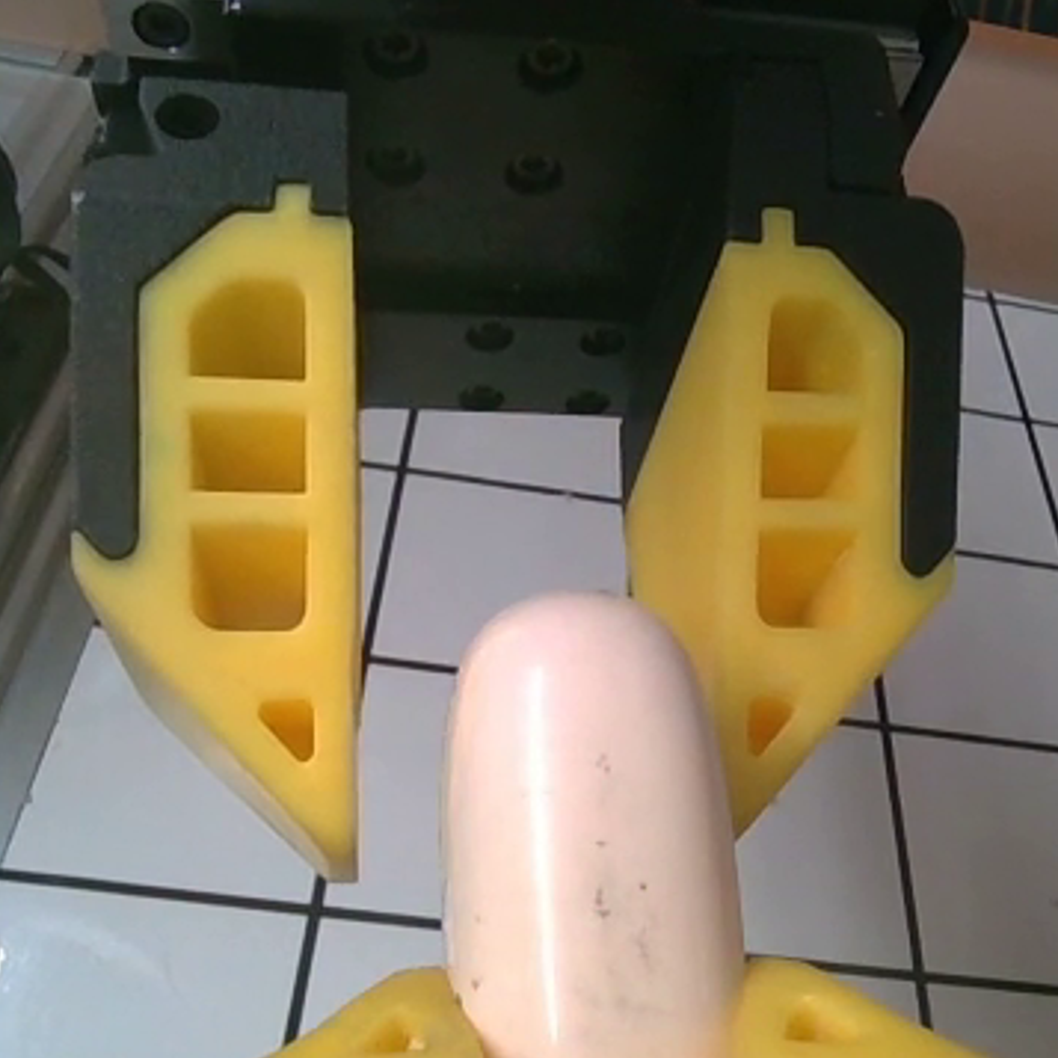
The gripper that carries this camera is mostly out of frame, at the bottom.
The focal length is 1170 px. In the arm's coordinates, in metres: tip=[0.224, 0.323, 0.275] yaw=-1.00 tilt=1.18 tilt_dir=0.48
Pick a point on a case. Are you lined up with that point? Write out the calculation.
Case: pixel (594, 899)
Spot straight below the gripper: (603, 1045)
Gap right in the image ≈ -0.004 m
Gap up in the image ≈ 0.004 m
Image right, in the arm's axes = (cos(yaw), sin(yaw)) = (cos(-1.00), sin(-1.00)) = (0.540, -0.841)
Image up, in the arm's axes = (-sin(yaw), cos(yaw)) = (0.841, 0.540)
Move = gap right × image right + gap up × image up = -0.004 × (0.540, -0.841) + 0.004 × (0.841, 0.540) = (0.001, 0.006) m
Goal = tip + move = (0.224, 0.323) + (0.001, 0.006) = (0.225, 0.329) m
Length of the move = √(0.001² + 0.006²) = 0.006 m
Lined up (within 0.02 m)? 0.006 < 0.02, so yes
